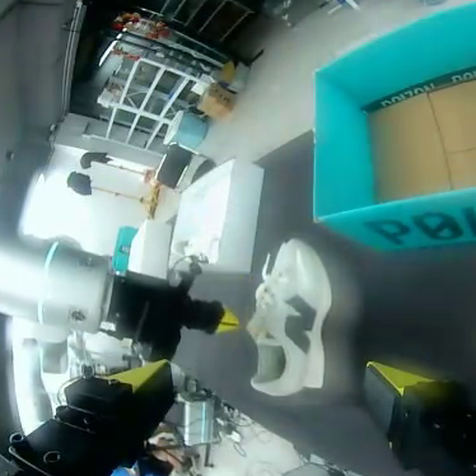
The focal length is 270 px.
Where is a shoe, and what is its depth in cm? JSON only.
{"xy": [293, 298], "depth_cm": 45.2}
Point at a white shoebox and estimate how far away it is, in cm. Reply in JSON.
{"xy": [224, 222], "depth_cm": 62.8}
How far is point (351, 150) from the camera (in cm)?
38.9
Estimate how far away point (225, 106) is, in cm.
286.4
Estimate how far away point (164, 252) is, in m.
1.26
